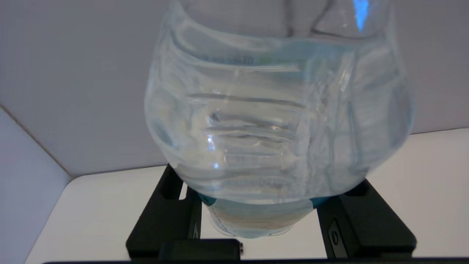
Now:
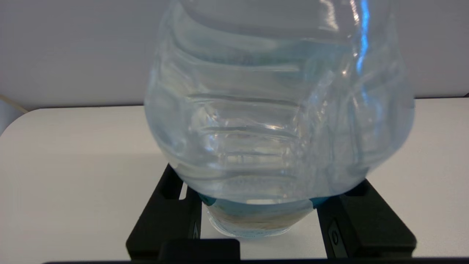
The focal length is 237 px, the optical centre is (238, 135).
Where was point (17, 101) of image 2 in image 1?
[68, 176]
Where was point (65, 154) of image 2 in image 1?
[96, 199]
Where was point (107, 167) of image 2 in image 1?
[119, 202]
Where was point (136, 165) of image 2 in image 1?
[133, 199]
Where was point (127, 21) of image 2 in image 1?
[133, 136]
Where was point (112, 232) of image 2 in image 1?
[122, 228]
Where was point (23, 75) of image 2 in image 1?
[79, 162]
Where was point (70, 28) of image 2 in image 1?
[109, 140]
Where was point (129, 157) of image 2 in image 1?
[130, 196]
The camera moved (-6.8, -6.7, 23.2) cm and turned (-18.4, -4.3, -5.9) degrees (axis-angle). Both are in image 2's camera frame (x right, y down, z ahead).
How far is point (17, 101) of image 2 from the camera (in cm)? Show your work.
Match in image 1: (68, 176)
Lens distortion: small
With the camera's turn undone = (68, 176) rotated by (18.4, 4.3, 5.9) degrees = (93, 83)
Shift in x = 93 - 17 = 76 px
Pixels from centre = 93 - 238 = -145 px
Depth = (focal length * move right - pixels from centre * move ahead) / shift = (237 * (-6.8) - (-145) * 23.2) / 76 = (-1611.6 - (-3364)) / 76 = 1752.4 / 76 = 23.1 cm
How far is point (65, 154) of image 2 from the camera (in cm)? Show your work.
Match in image 1: (96, 199)
Lens distortion: small
With the camera's turn undone = (96, 199) rotated by (18.4, 4.3, 5.9) degrees = (121, 107)
Shift in x = 121 - 65 = 56 px
Pixels from centre = 121 - 238 = -117 px
Depth = (focal length * move right - pixels from centre * move ahead) / shift = (237 * (-6.8) - (-117) * 23.2) / 56 = (-1611.6 - (-2714.4)) / 56 = 1102.8 / 56 = 19.7 cm
